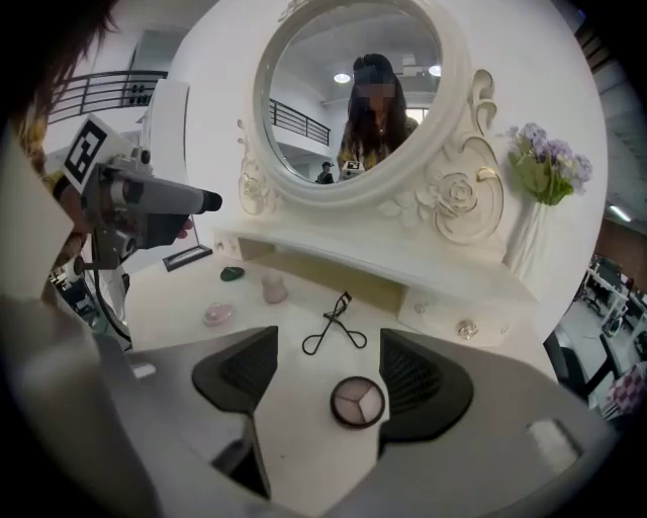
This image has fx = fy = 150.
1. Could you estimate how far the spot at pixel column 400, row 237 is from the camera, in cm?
26.7 cm.
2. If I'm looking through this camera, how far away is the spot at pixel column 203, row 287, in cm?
Roughly 27.2 cm.
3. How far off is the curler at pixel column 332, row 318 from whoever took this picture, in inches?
8.1 in.
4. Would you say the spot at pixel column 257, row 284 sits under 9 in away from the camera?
No.
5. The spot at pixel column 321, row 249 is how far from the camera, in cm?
Somewhere near 22.9 cm.
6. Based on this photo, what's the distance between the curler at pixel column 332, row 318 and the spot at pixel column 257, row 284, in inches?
Estimated: 6.9 in.
